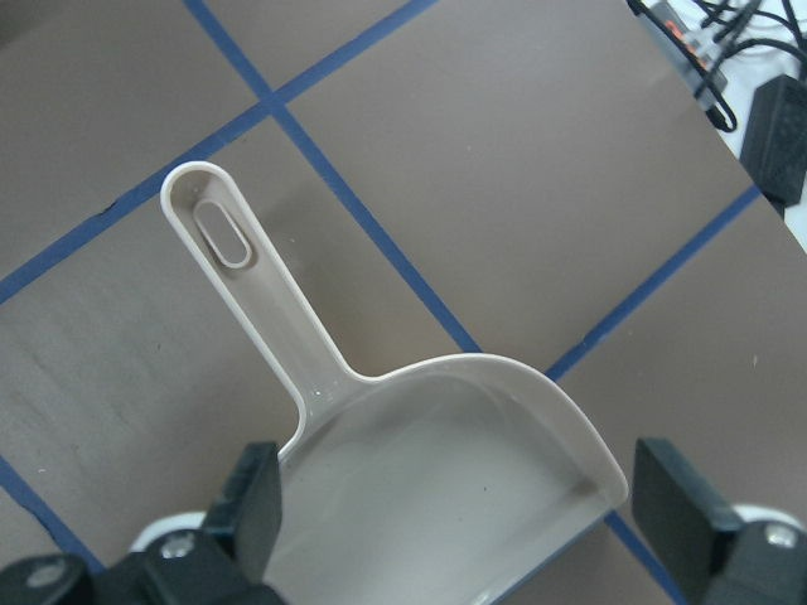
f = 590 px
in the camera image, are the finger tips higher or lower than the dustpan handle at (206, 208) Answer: lower
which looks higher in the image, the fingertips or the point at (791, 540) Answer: the fingertips
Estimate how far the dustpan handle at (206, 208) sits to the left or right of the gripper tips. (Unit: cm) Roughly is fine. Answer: left 13 centimetres
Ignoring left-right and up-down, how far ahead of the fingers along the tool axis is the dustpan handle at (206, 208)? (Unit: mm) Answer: about 189 millimetres
